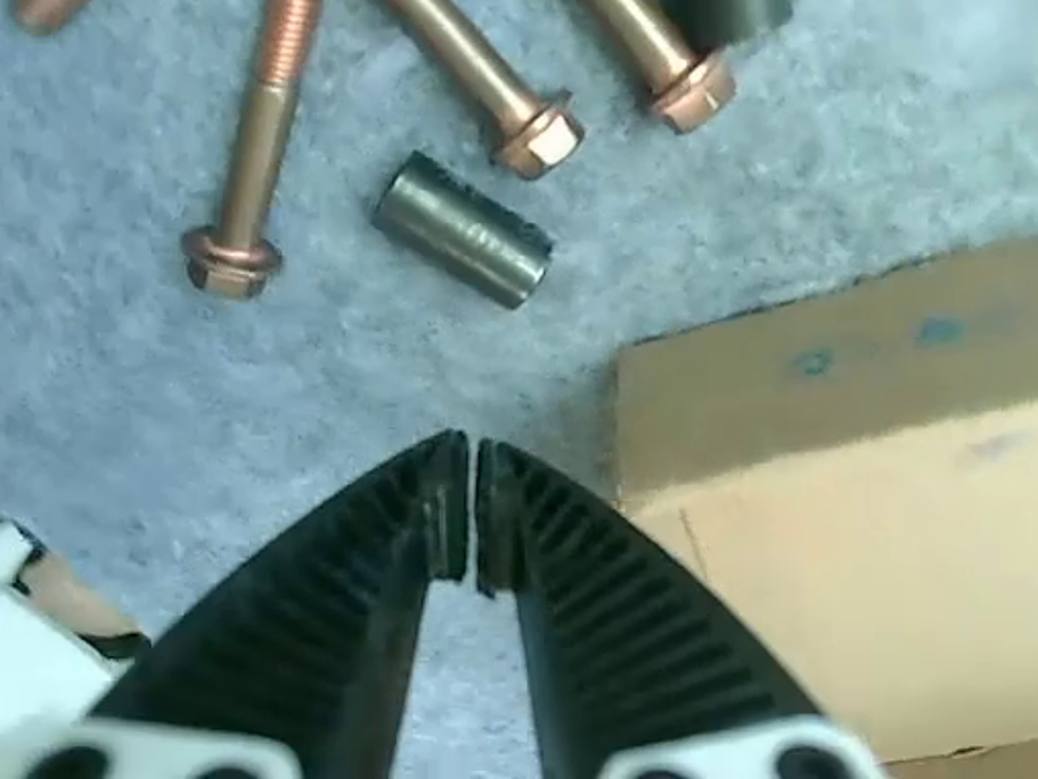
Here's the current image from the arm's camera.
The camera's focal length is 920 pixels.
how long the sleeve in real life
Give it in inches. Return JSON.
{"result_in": 1.4}
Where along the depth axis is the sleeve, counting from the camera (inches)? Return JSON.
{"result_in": 6.9}
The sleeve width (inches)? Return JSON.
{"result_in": 0.6}
